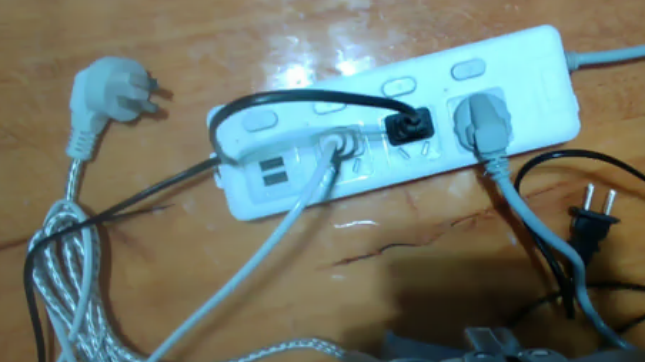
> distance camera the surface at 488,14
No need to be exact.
0.40 m
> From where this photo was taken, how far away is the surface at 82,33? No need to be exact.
0.42 m
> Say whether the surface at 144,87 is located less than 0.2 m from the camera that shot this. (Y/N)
N
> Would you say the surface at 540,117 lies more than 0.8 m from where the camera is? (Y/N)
N
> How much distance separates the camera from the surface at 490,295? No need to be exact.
0.41 m
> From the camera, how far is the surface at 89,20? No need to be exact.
0.42 m
